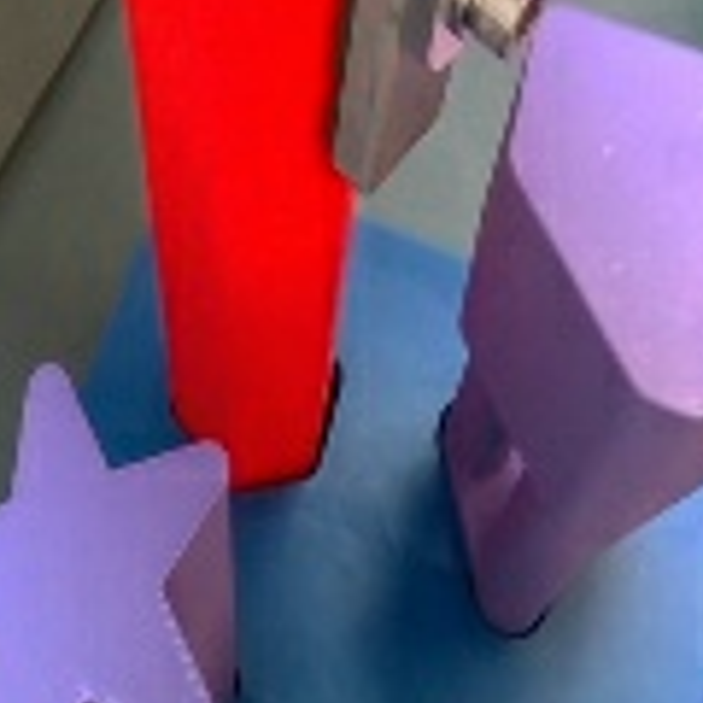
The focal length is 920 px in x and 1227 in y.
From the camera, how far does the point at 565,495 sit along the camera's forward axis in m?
0.156

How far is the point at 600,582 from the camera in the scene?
22.6cm

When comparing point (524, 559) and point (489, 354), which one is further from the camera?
point (524, 559)

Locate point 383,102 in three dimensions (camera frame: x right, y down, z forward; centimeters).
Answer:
(0.4, -2.5, 12.1)

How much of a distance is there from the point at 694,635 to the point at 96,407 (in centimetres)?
14.4

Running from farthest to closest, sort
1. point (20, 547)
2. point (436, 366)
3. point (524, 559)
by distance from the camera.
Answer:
point (436, 366), point (524, 559), point (20, 547)

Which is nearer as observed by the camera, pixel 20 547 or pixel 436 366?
pixel 20 547

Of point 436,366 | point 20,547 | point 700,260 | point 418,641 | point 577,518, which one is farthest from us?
point 436,366

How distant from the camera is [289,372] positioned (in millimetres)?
182

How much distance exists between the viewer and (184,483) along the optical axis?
12.2cm

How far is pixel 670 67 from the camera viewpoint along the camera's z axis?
148 mm

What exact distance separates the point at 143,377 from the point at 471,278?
10.0cm

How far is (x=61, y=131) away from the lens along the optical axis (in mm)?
312

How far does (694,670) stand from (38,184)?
221 millimetres

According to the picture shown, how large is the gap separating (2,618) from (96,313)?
7.36 inches

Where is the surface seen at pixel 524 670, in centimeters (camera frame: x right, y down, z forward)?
(3.7, 5.2, 21.6)

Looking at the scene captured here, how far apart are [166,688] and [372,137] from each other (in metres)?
0.059

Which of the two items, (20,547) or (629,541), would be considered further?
(629,541)

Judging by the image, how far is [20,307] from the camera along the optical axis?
11.35 inches

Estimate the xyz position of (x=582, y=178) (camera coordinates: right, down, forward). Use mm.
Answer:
(34, -19, 140)

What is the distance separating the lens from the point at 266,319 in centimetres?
16.5

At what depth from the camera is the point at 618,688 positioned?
217mm
